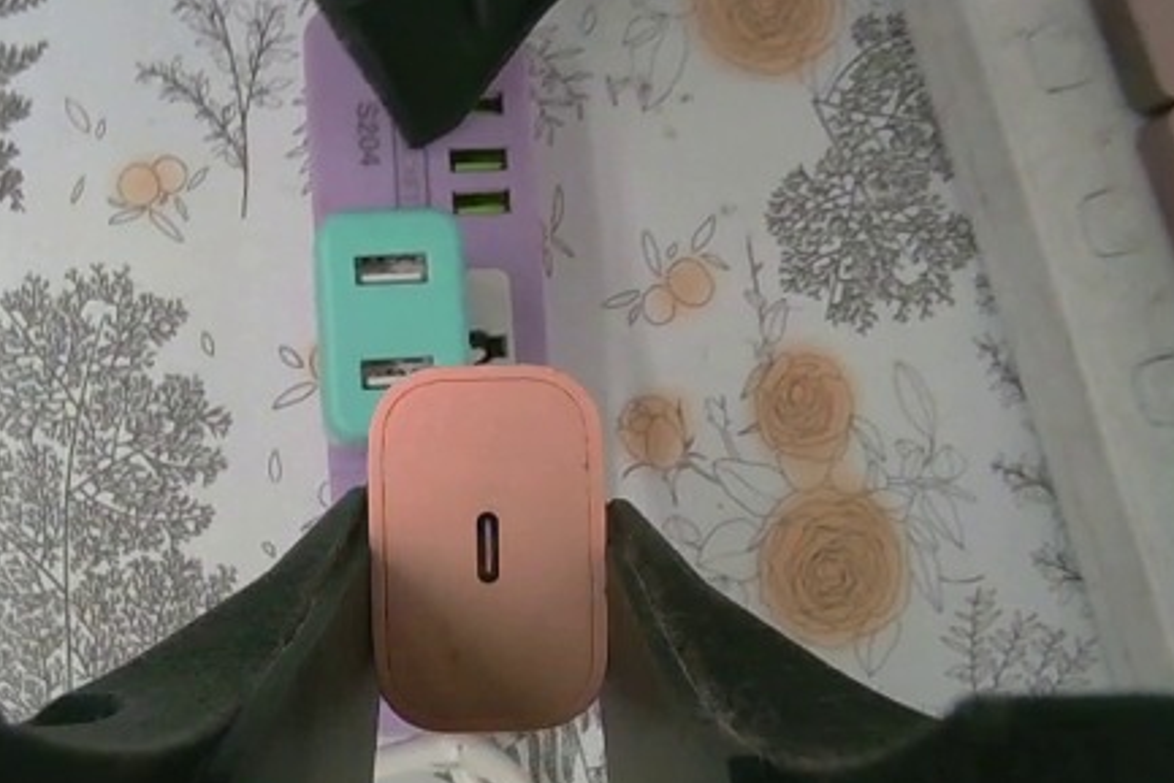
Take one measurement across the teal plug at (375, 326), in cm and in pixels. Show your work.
Actual span: about 2.5 cm
Edges: (320, 329), (466, 322)
Span in pixels = sqrt((466 - 320)^2 + (329 - 322)^2) = 146 px
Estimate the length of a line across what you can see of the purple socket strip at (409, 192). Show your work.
Actual span: about 4.8 cm
Edges: (312, 199), (534, 185)
Span in pixels = sqrt((534 - 312)^2 + (199 - 185)^2) = 222 px
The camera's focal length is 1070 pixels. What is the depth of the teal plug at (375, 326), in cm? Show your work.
Depth = focal length * actual span / span in pixels = 1070 * 2.5 / 146 = 18.3 cm
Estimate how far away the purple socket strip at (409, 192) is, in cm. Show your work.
Depth = focal length * actual span / span in pixels = 1070 * 4.8 / 222 = 23.1 cm
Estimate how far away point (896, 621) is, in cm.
27.1
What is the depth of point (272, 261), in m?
0.256
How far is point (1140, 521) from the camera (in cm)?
25.0
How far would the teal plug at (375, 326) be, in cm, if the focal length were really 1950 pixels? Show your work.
Depth = focal length * actual span / span in pixels = 1950 * 2.5 / 146 = 33.4 cm
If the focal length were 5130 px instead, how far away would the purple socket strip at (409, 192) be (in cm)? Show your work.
Depth = focal length * actual span / span in pixels = 5130 * 4.8 / 222 = 110.9 cm
